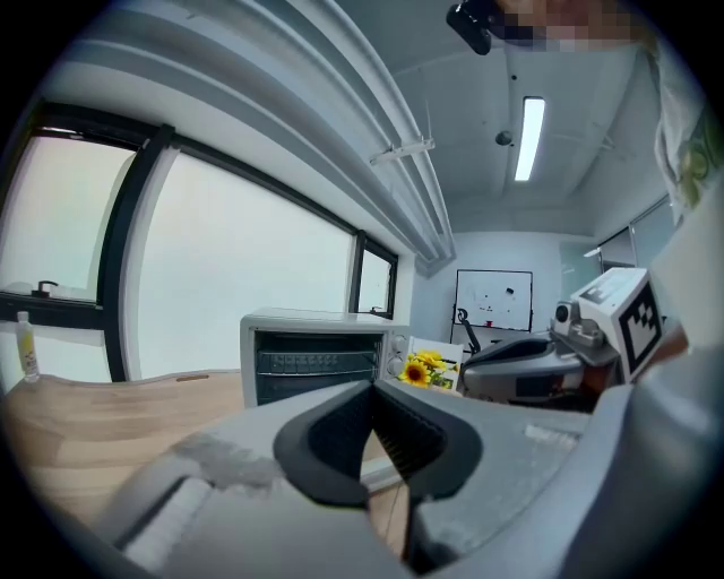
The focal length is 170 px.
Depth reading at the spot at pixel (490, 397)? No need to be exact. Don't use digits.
Eleven centimetres

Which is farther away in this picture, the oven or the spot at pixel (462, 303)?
The spot at pixel (462, 303)

